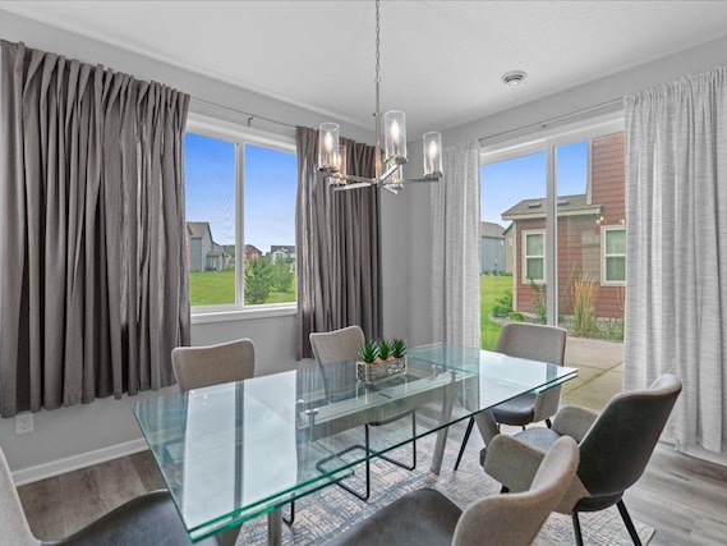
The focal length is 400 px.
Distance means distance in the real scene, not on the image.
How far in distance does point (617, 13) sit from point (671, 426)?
102 inches

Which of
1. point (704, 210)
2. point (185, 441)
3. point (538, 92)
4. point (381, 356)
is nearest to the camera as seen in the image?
point (185, 441)

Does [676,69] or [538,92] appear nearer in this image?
[676,69]

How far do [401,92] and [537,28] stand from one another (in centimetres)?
118

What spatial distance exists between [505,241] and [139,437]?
3.36 m

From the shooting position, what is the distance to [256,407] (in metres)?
1.69

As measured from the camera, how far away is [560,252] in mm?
3376

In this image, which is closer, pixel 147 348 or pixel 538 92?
pixel 147 348

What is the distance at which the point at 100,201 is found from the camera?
2551mm

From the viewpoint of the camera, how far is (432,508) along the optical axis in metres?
1.29

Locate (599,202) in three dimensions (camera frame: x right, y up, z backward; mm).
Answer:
(1889, 561, -3145)

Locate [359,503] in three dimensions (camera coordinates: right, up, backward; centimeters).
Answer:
(-2, -122, -213)

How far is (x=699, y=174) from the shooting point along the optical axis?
96.7 inches

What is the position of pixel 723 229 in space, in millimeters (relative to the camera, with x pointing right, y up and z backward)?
(2190, 264, -2370)

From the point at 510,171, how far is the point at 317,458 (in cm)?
334

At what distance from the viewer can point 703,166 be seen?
245 centimetres

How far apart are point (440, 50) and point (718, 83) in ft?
5.68

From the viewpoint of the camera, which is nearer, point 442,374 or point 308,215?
point 442,374

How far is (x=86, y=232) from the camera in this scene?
2.48 metres

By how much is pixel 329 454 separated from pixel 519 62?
2.84 meters

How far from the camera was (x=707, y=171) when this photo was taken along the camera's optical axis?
7.95ft

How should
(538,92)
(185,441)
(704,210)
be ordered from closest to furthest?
1. (185,441)
2. (704,210)
3. (538,92)

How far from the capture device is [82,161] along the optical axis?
2480mm
